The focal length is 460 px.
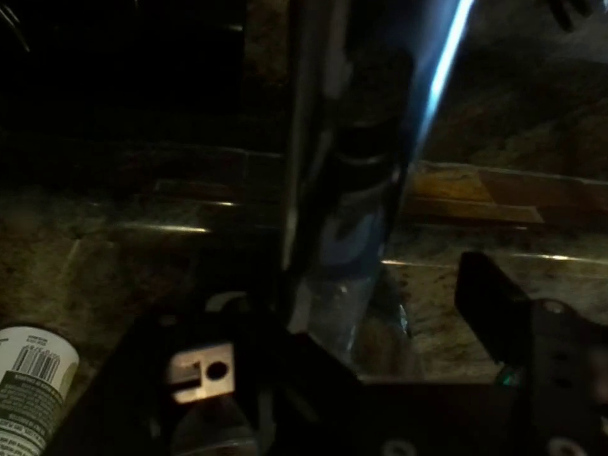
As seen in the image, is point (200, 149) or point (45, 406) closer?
point (45, 406)

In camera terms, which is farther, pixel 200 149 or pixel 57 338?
pixel 200 149

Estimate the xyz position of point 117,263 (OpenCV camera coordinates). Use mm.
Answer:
(-97, 19, 237)

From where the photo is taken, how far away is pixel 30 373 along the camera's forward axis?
0.809 ft

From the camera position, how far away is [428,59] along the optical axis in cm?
7.9

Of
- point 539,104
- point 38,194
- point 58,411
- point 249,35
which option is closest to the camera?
point 38,194

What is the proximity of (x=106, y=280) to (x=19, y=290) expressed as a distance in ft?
0.162

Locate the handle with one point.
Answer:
(349, 184)

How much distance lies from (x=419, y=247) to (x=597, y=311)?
0.395 feet

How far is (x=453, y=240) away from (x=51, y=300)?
22.1 centimetres

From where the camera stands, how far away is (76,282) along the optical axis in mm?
244

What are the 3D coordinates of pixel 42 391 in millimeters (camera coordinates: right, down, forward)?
(-143, 89, 247)

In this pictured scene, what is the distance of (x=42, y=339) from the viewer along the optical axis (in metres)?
0.262

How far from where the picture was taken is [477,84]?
36.5 centimetres

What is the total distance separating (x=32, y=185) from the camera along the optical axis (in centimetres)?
21.9

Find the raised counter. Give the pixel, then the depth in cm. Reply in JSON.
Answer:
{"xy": [80, 272], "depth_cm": 23.9}

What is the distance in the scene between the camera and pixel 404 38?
2.97 inches

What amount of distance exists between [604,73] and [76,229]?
38.4 centimetres

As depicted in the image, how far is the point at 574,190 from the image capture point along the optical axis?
41.3 centimetres
